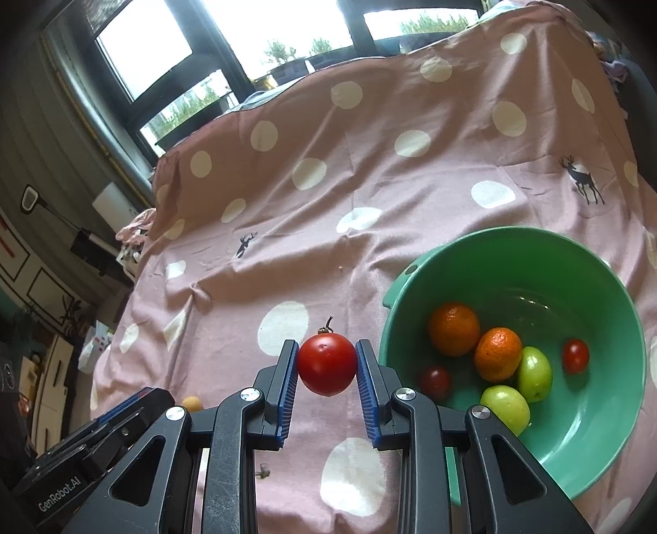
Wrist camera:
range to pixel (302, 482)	170 mm
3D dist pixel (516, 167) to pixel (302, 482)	502 mm
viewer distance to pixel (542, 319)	167 mm
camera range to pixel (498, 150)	314 mm
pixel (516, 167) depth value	294 mm
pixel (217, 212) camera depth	543 mm
